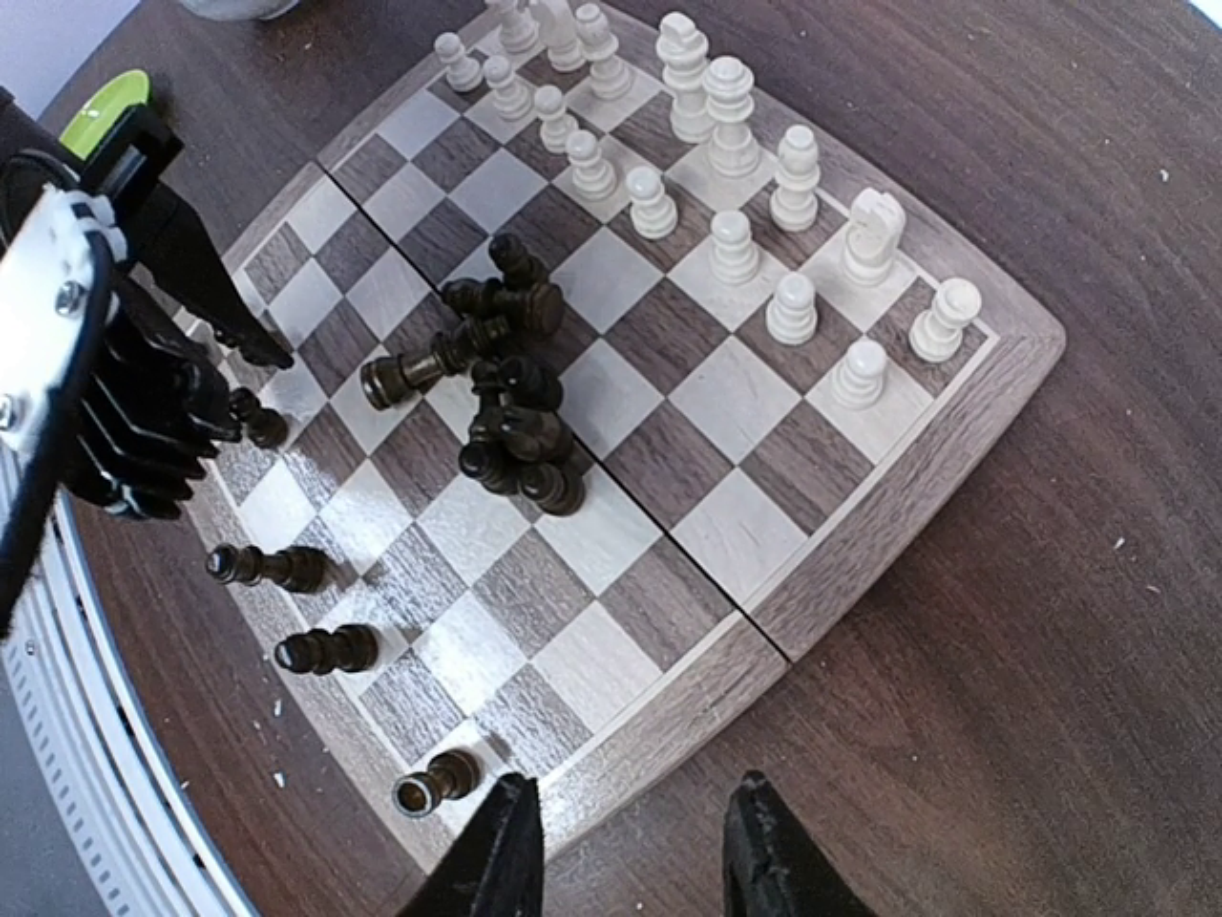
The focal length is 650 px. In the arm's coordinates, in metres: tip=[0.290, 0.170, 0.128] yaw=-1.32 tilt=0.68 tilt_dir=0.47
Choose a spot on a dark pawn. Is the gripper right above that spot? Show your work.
Dark pawn: at (294, 568)
Where the gripper would land: (686, 713)
Error right in the picture ≈ -0.131 m
Error up in the picture ≈ 0.043 m
Picture right, in the arm's axes = (cos(yaw), sin(yaw)) = (cos(-1.32), sin(-1.32)) = (0.248, -0.969)
Picture up, in the arm's axes = (-sin(yaw), cos(yaw)) = (0.969, 0.248)
Move = error right × picture right + error up × picture up = -0.131 × (0.248, -0.969) + 0.043 × (0.969, 0.248) = (0.009, 0.138) m
Target = tip + move = (0.290, 0.170) + (0.009, 0.138) = (0.299, 0.308) m
Length of the move = √(0.009² + 0.138²) = 0.138 m
Lined up (within 0.02 m)? 0.138 ≥ 0.02, so no
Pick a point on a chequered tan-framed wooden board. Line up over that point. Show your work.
Chequered tan-framed wooden board: at (583, 648)
Where the gripper would land: (686, 713)
Error right in the picture ≈ -0.031 m
Error up in the picture ≈ 0.019 m
Picture right, in the arm's axes = (cos(yaw), sin(yaw)) = (cos(-1.32), sin(-1.32)) = (0.248, -0.969)
Picture up, in the arm's axes = (-sin(yaw), cos(yaw)) = (0.969, 0.248)
Move = error right × picture right + error up × picture up = -0.031 × (0.248, -0.969) + 0.019 × (0.969, 0.248) = (0.011, 0.035) m
Target = tip + move = (0.290, 0.170) + (0.011, 0.035) = (0.301, 0.205) m
Length of the move = √(0.011² + 0.035²) = 0.037 m
Lined up before the move (within 0.02 m)? 0.037 ≥ 0.02, so no
